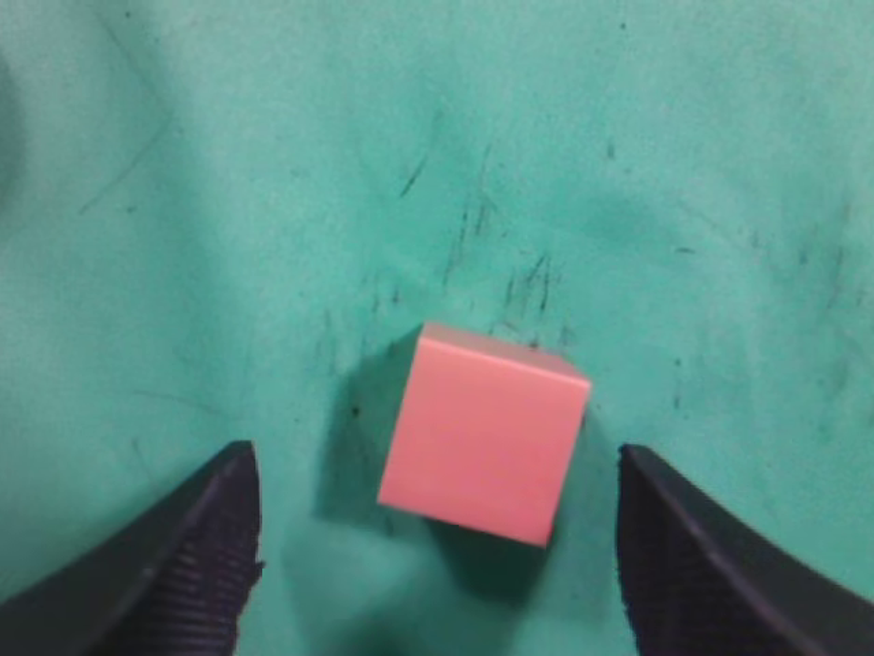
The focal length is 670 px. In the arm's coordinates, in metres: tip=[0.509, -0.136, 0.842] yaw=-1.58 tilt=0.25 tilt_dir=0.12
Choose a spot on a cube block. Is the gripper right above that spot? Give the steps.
Cube block: at (484, 433)
Spot straight below the gripper: (433, 444)
Error right in the image ≈ 0.009 m
Error up in the image ≈ 0.003 m
Image right, in the arm's axes = (cos(yaw), sin(yaw)) = (cos(-1.58), sin(-1.58)) = (-0.009, -1.000)
Image up, in the arm's axes = (-sin(yaw), cos(yaw)) = (1.000, -0.009)
Move = error right · image right + error up · image up = 0.009 · (-0.009, -1.000) + 0.003 · (1.000, -0.009) = (0.003, -0.009) m
Target = tip + move = (0.509, -0.136) + (0.003, -0.009) = (0.512, -0.145) m
Distance to move = √(0.003² + (-0.009)²) = 0.009 m
Lined up (within 0.02 m)? 0.009 < 0.02, so yes
